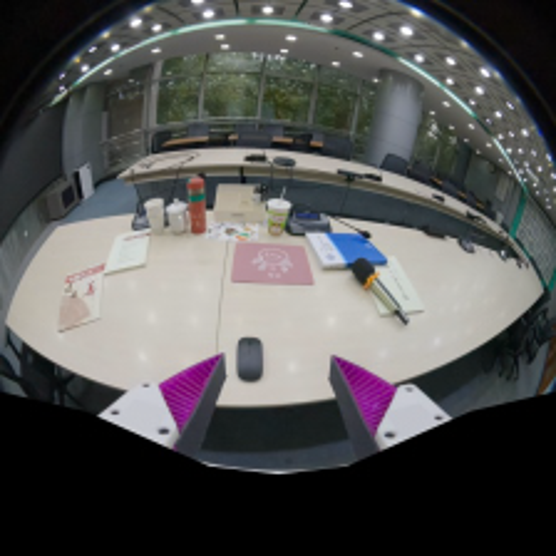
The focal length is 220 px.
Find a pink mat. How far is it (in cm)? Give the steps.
Pixel: (274, 261)
Edges: (234, 264), (309, 264)
Size in pixels = 309 - 234 = 75 px
True size ≈ 25.5 cm
Depth = focal length · true size / size in pixels = 220 · 25.5 / 75 = 74.8 cm
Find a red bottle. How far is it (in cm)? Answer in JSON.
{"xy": [197, 207], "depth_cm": 74.8}
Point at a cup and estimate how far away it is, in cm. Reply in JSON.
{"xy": [279, 219], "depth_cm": 80.0}
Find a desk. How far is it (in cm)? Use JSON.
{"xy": [174, 311], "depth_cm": 54.1}
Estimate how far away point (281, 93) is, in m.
3.707
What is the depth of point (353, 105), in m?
3.916
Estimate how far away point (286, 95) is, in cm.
376.7
